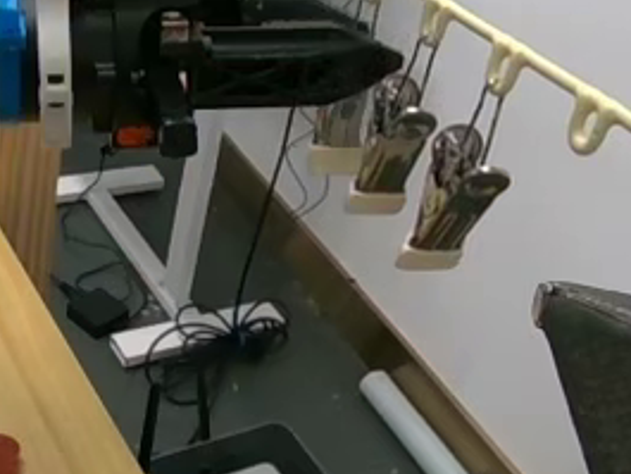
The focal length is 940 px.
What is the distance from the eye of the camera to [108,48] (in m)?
0.32

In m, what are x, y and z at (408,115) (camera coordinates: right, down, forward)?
(0.032, -0.044, 0.344)

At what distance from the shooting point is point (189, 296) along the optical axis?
5.012 feet

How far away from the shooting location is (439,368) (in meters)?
1.37

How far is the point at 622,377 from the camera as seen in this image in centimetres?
9.7

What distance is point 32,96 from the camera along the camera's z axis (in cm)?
32.0

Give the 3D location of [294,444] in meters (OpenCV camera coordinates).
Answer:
(-0.031, 0.272, 1.248)

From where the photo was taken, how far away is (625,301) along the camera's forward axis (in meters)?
0.10

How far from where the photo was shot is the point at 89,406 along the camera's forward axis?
0.49m

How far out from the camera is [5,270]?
0.56 meters

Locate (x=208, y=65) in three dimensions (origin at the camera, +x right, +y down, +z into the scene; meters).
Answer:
(-0.038, -0.061, 0.329)

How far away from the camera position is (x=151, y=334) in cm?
138.2
